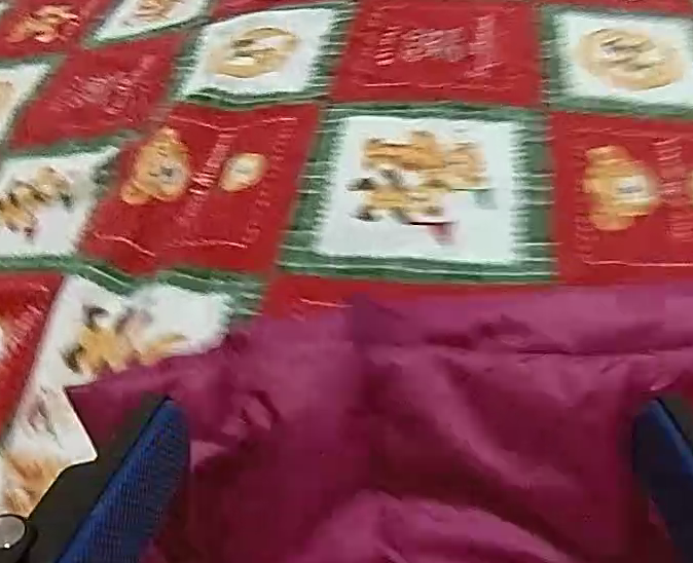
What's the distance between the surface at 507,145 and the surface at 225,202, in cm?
~11.9 centimetres
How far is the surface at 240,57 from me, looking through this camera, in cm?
The camera is 32.8 centimetres from the surface at 240,57.
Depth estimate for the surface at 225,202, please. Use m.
Looks like 0.257 metres.
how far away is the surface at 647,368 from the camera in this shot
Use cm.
It's about 13.9 centimetres away.
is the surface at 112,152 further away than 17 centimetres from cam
yes
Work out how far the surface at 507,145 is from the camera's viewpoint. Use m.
That's 0.255 metres.
